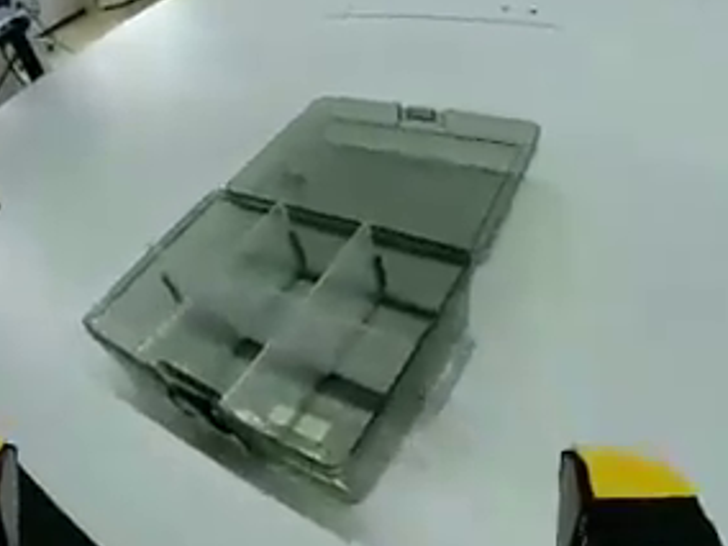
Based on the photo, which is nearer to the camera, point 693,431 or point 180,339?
point 693,431

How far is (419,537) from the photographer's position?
202mm

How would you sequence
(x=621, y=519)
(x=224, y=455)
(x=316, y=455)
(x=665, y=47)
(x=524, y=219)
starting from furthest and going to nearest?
(x=665, y=47), (x=524, y=219), (x=224, y=455), (x=316, y=455), (x=621, y=519)

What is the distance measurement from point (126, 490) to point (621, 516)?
0.226 meters

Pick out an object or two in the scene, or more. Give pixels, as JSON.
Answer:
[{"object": "clear plastic organizer box", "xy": [306, 296]}]

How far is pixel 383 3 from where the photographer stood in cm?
62.6

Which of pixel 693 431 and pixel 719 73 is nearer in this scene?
pixel 693 431

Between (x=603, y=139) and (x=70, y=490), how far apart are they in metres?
0.398

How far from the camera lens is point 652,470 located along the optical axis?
97 millimetres

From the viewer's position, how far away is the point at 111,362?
11.48 inches

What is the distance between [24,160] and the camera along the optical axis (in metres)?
0.519

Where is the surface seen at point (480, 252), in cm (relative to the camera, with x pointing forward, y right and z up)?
(25.2, 5.5, 0.9)

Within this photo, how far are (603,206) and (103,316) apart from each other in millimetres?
295

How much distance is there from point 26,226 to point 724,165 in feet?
1.852

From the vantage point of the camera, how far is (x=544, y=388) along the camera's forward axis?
0.239 metres

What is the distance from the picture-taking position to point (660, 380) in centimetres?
22.6

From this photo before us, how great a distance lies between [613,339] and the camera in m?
0.248

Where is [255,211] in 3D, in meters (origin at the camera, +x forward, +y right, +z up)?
(0.309, -0.063, 0.036)
